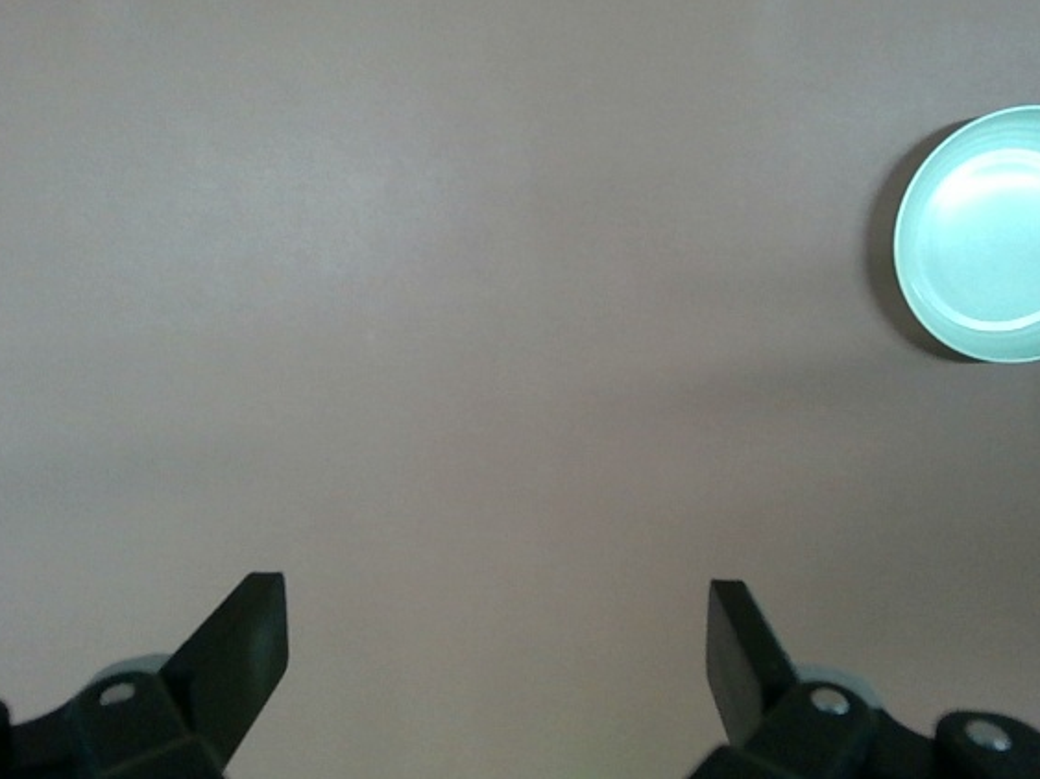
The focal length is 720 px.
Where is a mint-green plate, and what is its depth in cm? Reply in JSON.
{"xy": [1011, 226], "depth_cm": 57.0}
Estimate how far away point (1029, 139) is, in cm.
55.3
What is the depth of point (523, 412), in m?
0.611
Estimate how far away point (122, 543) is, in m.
0.640
